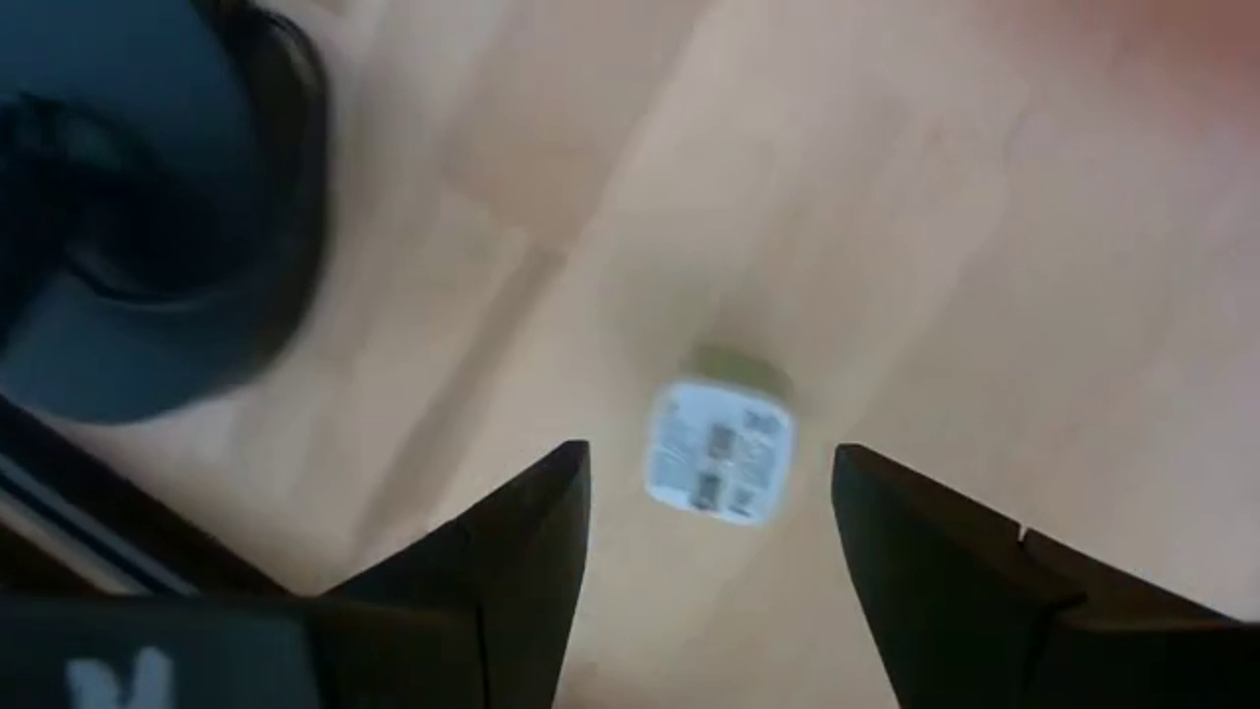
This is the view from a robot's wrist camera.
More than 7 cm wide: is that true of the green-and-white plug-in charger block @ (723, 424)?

no

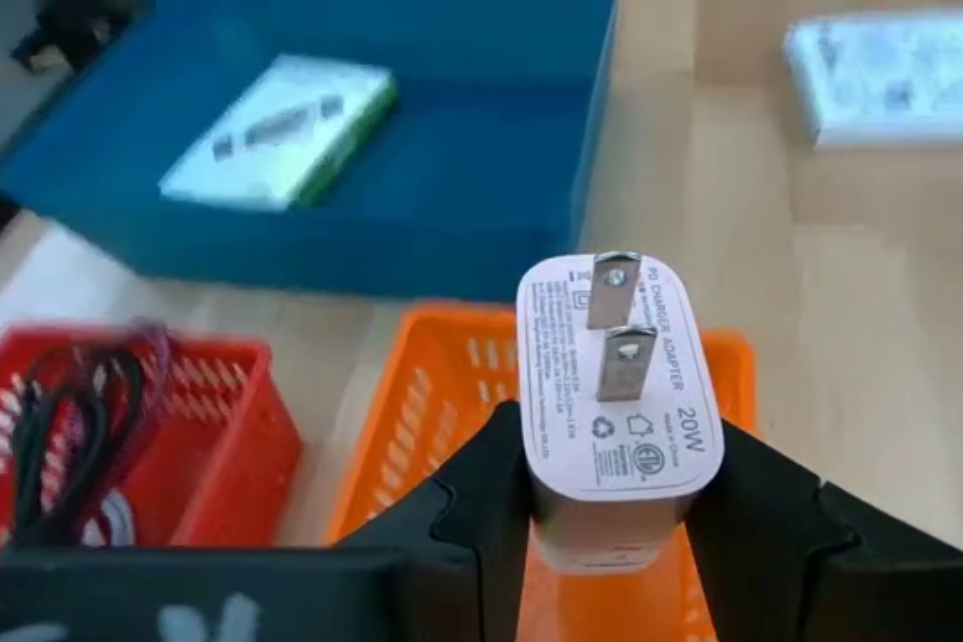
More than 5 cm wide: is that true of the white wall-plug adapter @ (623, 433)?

no

